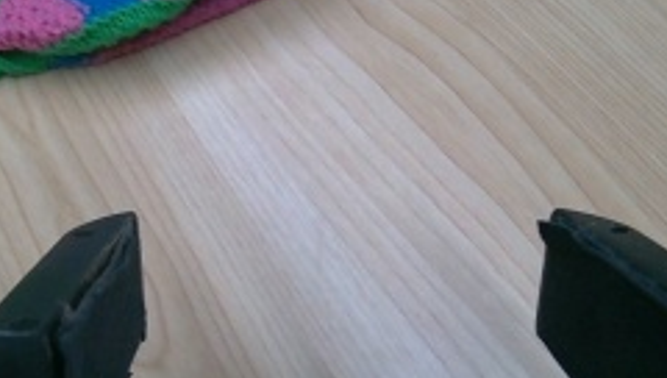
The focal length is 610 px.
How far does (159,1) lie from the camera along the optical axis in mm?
157

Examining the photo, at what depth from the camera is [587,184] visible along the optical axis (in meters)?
0.18

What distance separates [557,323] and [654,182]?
0.382 ft

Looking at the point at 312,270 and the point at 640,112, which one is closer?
the point at 312,270

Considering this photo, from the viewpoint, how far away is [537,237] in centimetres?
17.1

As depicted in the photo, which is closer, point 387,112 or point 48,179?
point 48,179

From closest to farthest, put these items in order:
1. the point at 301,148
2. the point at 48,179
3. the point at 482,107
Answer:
the point at 48,179, the point at 301,148, the point at 482,107

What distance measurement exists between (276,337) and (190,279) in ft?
0.08

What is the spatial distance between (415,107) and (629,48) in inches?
3.49

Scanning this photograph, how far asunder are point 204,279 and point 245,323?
15 mm

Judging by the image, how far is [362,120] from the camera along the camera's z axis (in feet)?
0.58

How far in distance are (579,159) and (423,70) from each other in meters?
0.05

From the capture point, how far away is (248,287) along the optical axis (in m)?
0.14

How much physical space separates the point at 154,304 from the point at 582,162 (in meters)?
0.13

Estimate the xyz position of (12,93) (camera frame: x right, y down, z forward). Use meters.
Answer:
(-0.085, -0.025, 0.155)

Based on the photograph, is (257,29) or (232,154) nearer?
(232,154)

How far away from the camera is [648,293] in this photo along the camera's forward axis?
7.5cm

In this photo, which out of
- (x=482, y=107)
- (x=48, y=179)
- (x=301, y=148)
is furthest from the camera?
(x=482, y=107)

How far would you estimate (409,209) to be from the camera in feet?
0.55

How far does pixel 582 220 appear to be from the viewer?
0.304ft

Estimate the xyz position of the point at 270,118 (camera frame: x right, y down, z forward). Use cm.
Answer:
(-1.8, -2.0, 17.0)

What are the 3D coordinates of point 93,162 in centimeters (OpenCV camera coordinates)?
(-6.2, -0.7, 15.1)

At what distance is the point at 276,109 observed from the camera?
6.76 inches
